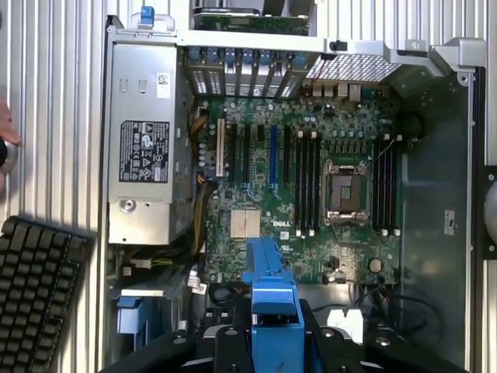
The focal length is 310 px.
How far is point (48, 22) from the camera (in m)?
0.479
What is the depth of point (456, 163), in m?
0.364
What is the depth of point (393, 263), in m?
0.486
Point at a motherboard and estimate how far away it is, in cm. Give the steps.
Location: (304, 170)
Opposite edges: (298, 281), (299, 99)
Span in the image = √((299 − 298)² + (281 − 99)²) = 182 px
Real span ≈ 28.6 cm
Distance from the camera = focal length × real span ÷ span in the image = 310 × 28.6 ÷ 182 = 48.7 cm
